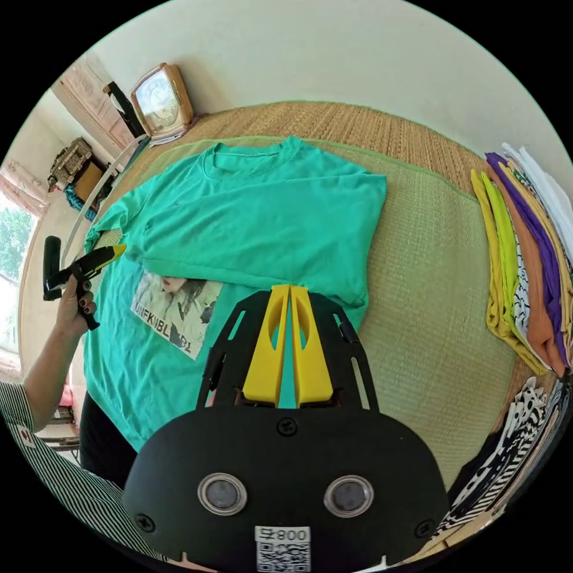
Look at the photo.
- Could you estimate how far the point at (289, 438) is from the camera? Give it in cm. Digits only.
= 4.0
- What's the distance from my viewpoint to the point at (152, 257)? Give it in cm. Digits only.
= 31.7
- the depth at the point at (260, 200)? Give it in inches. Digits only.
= 11.7
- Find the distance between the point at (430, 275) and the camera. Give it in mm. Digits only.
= 209
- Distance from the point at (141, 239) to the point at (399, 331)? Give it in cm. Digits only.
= 55.6
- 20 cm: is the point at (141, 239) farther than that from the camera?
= yes
